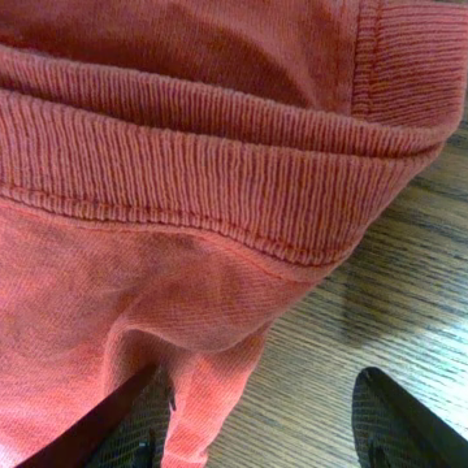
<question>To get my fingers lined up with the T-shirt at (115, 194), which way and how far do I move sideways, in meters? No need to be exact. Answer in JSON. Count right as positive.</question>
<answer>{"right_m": -0.03}</answer>
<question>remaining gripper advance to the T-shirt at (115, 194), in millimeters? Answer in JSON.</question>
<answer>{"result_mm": 13}</answer>
